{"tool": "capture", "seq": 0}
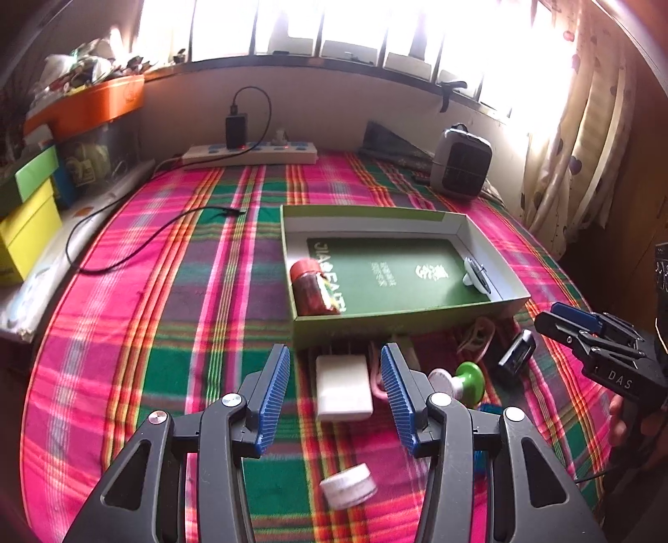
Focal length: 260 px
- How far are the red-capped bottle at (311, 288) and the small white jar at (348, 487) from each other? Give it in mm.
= 129
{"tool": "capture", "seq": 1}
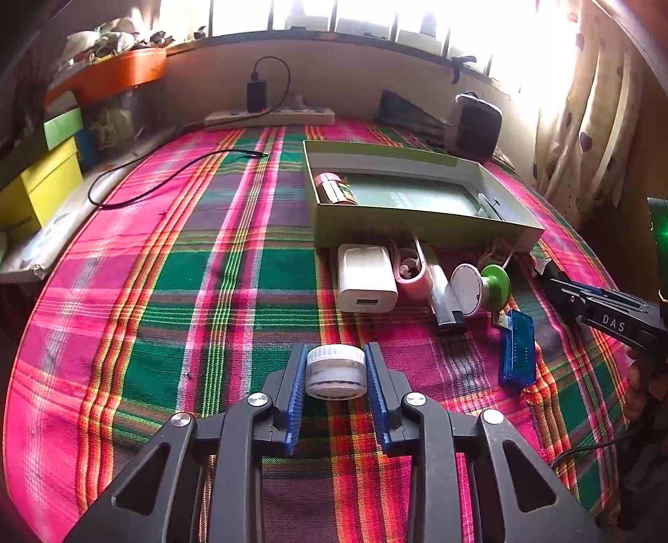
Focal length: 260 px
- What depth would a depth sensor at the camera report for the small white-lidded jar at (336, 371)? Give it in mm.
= 99
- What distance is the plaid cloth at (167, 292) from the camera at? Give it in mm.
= 144
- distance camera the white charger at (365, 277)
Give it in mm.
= 143
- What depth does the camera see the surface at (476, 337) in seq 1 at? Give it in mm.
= 146
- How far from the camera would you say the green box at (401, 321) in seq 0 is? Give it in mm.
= 178
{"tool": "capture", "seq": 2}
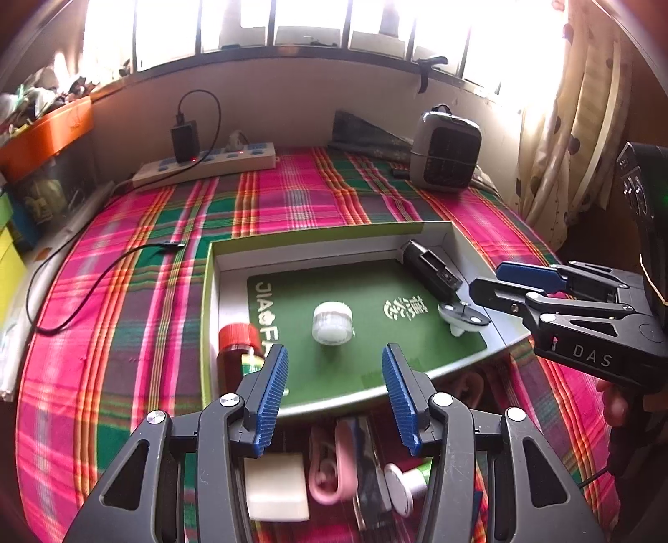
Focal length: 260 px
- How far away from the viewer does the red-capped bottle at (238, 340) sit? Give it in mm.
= 144
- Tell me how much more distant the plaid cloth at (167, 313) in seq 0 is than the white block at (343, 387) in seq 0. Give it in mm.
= 35
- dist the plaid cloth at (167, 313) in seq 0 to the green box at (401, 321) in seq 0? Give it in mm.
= 186
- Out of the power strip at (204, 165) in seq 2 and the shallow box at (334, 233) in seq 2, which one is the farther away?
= power strip
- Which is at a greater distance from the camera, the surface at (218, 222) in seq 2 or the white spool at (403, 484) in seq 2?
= surface at (218, 222) in seq 2
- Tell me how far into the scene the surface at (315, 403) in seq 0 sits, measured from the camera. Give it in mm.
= 154
